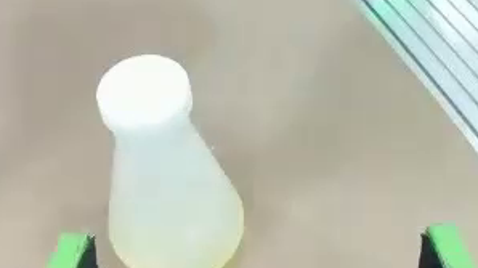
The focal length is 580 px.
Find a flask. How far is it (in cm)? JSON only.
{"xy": [169, 194], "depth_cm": 34.4}
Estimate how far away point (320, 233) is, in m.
0.439
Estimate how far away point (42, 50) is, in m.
0.573
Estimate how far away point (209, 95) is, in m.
0.532
